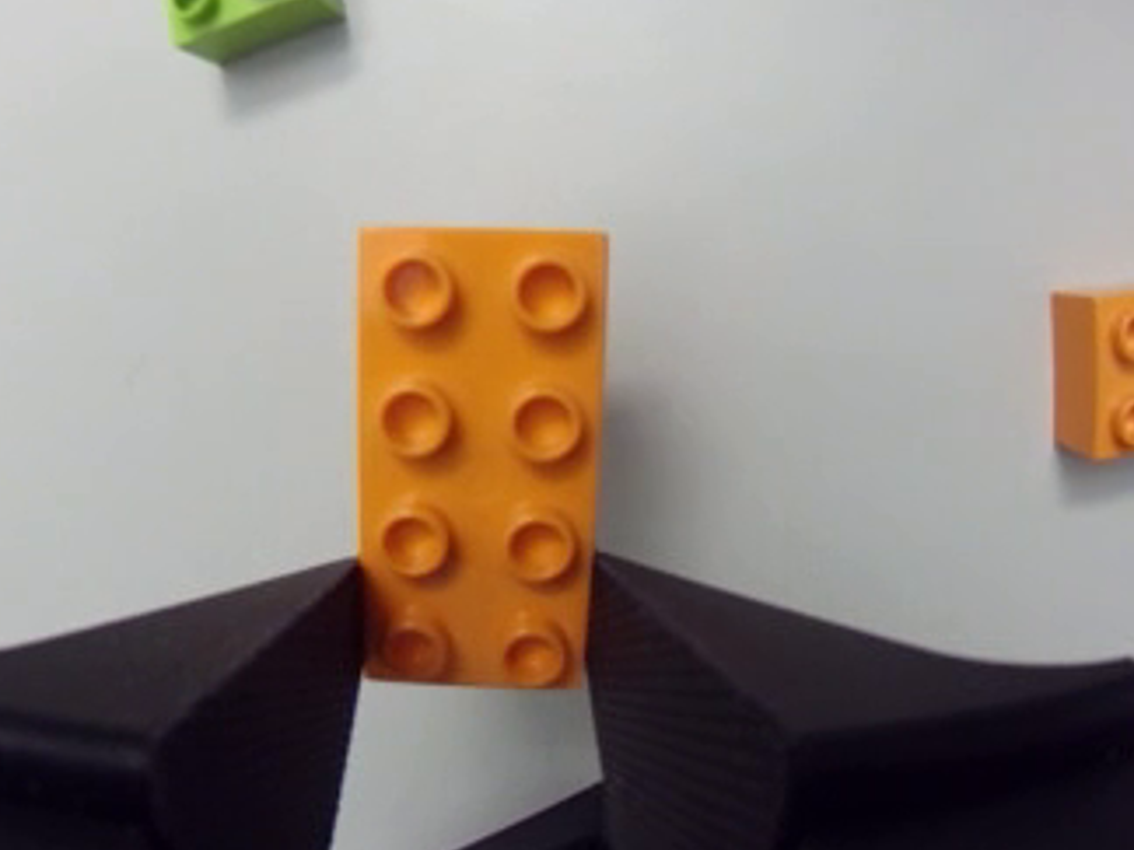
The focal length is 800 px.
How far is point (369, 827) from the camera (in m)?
0.179
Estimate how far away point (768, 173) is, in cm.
14.0
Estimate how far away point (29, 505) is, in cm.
18.9
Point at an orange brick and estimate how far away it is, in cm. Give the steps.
Position in the image: (477, 299)
Edges: (358, 456), (596, 456)
Span in the image = 596 - 358 = 238 px
Physical span ≈ 3.0 cm
Distance = focal length * physical span / span in the image = 800 * 3.0 / 238 = 10.1 cm
